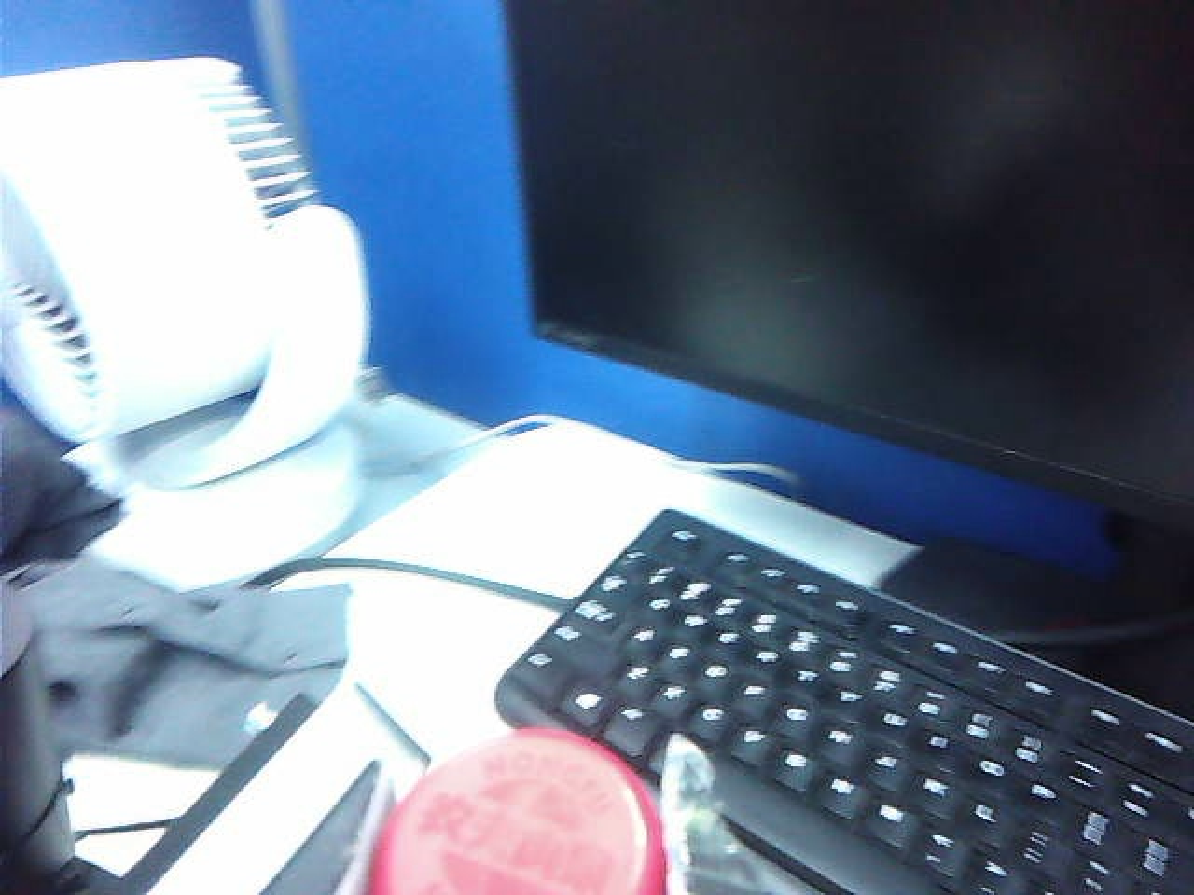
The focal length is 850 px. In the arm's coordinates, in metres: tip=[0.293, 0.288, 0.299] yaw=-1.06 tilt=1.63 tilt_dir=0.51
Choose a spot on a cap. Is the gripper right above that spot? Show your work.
Cap: at (519, 821)
Spot straight below the gripper: (528, 774)
Offset right in the image ≈ 0.000 m
Offset up in the image ≈ -0.008 m
Image right, in the arm's axes = (cos(yaw), sin(yaw)) = (cos(-1.06), sin(-1.06)) = (0.489, -0.872)
Image up, in the arm's axes = (-sin(yaw), cos(yaw)) = (0.872, 0.489)
Move = offset right * image right + offset up * image up = 0.000 * (0.489, -0.872) + (-0.008) * (0.872, 0.489) = (-0.007, -0.004) m
Target = tip + move = (0.293, 0.288) + (-0.007, -0.004) = (0.286, 0.284) m
Distance to move = sqrt((-0.007)^2 + (-0.004)^2) = 0.008 m
Lined up (within 0.02 m)? 0.008 < 0.02, so yes
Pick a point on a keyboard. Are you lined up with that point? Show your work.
Keyboard: at (877, 700)
Spot straight below the gripper: (528, 774)
Offset right in the image ≈ 0.116 m
Offset up in the image ≈ 0.199 m
Image right, in the arm's axes = (cos(yaw), sin(yaw)) = (cos(-1.06), sin(-1.06)) = (0.489, -0.872)
Image up, in the arm's axes = (-sin(yaw), cos(yaw)) = (0.872, 0.489)
Move = offset right * image right + offset up * image up = 0.116 * (0.489, -0.872) + 0.199 * (0.872, 0.489) = (0.230, -0.004) m
Target = tip + move = (0.293, 0.288) + (0.230, -0.004) = (0.523, 0.284) m
Distance to move = sqrt(0.230^2 + (-0.004)^2) = 0.230 m
Lined up (within 0.02 m)? 0.230 >= 0.02, so no
